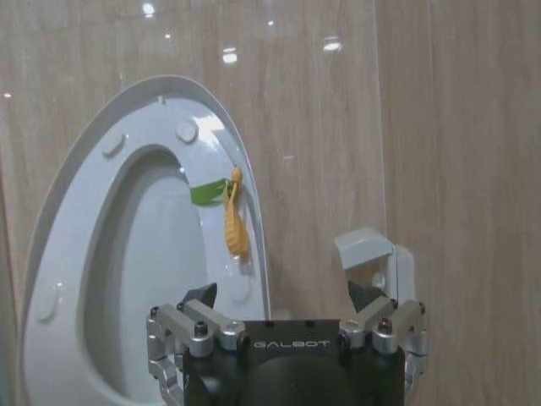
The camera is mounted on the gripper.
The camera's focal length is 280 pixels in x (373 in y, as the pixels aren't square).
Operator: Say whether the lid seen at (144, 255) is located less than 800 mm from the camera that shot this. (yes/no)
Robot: Yes
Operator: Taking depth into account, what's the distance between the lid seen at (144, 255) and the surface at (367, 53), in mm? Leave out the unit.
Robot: 576
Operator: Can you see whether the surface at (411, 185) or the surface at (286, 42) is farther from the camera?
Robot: surface at (286, 42)
